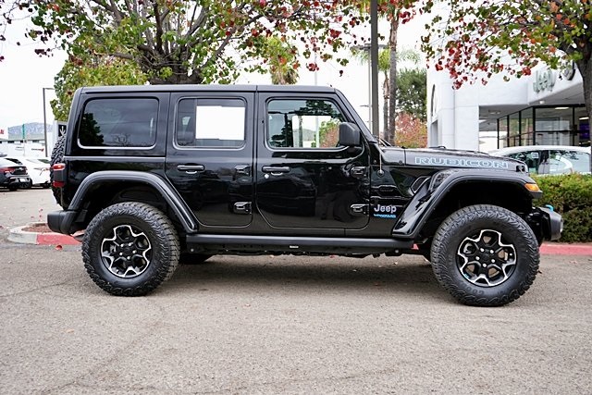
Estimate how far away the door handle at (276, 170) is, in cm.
457.3
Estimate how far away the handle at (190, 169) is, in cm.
466.3
